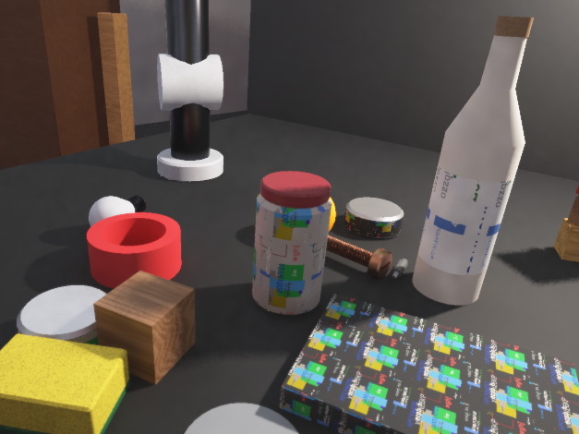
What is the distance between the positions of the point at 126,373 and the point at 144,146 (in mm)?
743

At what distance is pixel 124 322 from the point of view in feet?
1.204

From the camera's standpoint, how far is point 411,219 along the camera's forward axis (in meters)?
0.749

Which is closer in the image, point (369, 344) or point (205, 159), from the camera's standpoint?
point (369, 344)

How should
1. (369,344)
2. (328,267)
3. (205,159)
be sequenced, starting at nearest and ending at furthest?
1. (369,344)
2. (328,267)
3. (205,159)

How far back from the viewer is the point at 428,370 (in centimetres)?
39.7

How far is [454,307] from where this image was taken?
531 mm

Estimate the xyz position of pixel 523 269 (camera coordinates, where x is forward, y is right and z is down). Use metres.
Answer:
(0.627, 0.307, 0.069)

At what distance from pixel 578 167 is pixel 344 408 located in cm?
88.0

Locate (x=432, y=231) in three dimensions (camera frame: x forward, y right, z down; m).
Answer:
(0.522, 0.159, 0.016)

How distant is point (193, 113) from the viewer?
0.798 m

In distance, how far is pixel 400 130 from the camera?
1.168 m

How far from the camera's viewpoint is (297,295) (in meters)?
0.471

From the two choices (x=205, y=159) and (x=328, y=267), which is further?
(x=205, y=159)

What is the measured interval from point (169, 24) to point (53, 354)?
599mm

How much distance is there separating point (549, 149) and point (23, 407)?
3.455ft

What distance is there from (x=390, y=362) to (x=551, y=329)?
0.723 ft

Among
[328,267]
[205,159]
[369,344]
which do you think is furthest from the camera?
[205,159]

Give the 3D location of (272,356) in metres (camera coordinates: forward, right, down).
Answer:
(0.427, -0.016, 0.132)

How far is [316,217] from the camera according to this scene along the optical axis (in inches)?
17.28

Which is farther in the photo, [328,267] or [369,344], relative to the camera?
[328,267]

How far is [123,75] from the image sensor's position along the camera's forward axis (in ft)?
6.282

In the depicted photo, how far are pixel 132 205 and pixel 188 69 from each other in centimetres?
28.0
